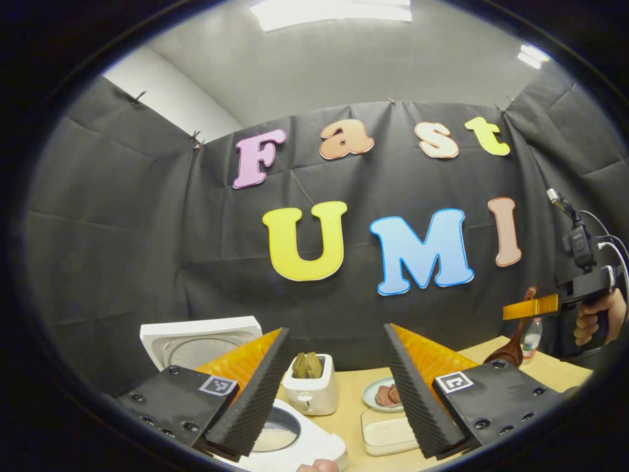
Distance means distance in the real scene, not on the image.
- direct distance point x=295, y=178–point x=244, y=363: 85 centimetres.
- point x=329, y=93 ↔ point x=222, y=124 distance: 119 centimetres.
- distance from camera to point x=222, y=124: 179 centimetres.
- nearest to cam (point x=329, y=93|point x=244, y=363): Point x=244, y=363.
- viewer distance to point x=295, y=178: 87 centimetres.
- sensor-to-point x=450, y=238 distance: 64 centimetres.
- estimated 3D distance, point x=258, y=360 to point x=450, y=238: 75 centimetres.
